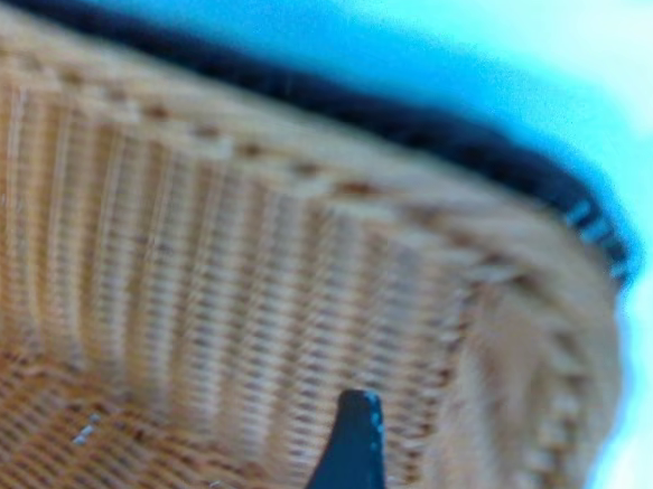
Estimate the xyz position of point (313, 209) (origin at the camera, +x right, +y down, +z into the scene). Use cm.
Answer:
(-0.5, -1.3, 25.1)

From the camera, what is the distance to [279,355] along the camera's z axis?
0.895 feet

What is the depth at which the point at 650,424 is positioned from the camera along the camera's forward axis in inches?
11.31

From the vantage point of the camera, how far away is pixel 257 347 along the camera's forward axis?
275 mm

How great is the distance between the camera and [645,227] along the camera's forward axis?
0.840 feet

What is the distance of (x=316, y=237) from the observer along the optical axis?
25.3 centimetres

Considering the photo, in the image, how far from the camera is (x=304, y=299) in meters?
0.263

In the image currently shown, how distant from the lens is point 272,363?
0.275 m

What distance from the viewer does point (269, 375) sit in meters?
0.277

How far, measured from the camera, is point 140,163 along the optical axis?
26.9 cm

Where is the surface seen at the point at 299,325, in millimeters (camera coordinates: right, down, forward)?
(-11, 32, 266)
